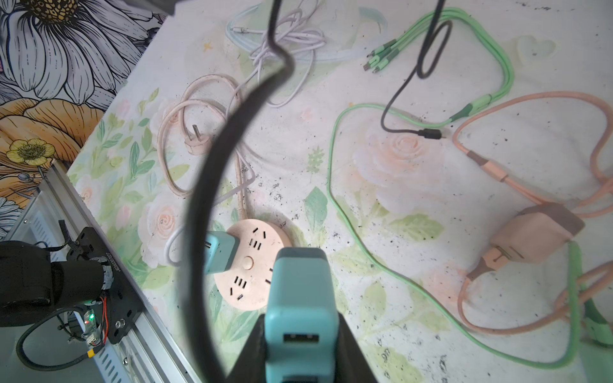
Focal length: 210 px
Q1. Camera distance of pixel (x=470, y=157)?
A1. Approximately 0.229 metres.

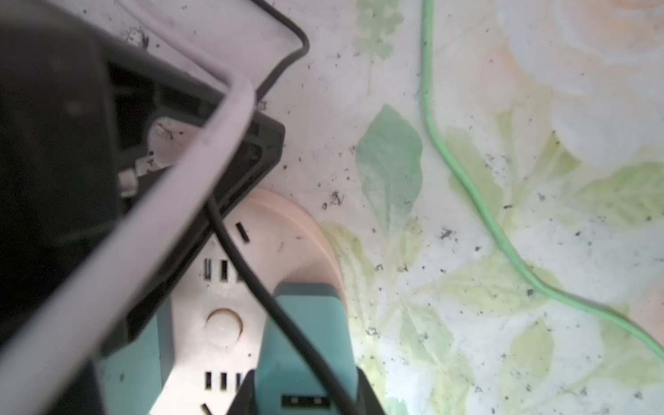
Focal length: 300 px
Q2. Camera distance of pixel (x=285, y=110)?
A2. Approximately 0.131 metres.

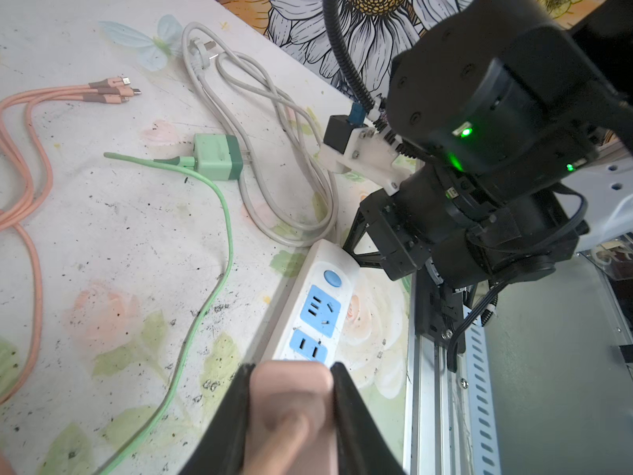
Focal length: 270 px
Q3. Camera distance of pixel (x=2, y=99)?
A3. Approximately 0.202 metres.

